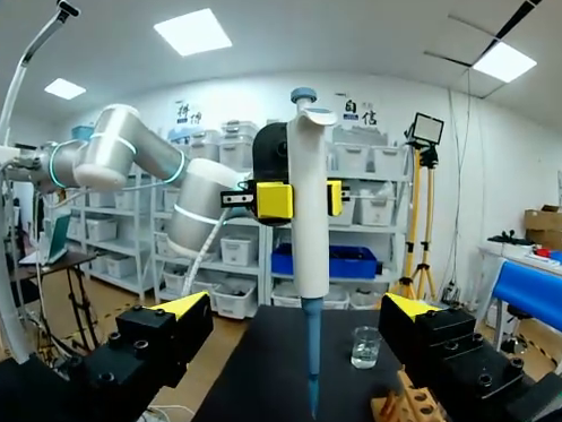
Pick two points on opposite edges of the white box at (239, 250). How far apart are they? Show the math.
True size ≈ 26.9 cm
Opposite edges: (239, 234), (239, 265)
Size in the image = 265 − 234 = 31 px
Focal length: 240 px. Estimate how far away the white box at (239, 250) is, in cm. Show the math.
Depth = focal length × true size ÷ size in the image = 240 × 26.9 ÷ 31 = 208.3 cm
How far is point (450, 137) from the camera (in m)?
2.266
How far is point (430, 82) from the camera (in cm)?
222.0
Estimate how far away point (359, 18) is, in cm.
142.7
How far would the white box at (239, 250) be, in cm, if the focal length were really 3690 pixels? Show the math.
Depth = focal length × true size ÷ size in the image = 3690 × 26.9 ÷ 31 = 3202.0 cm
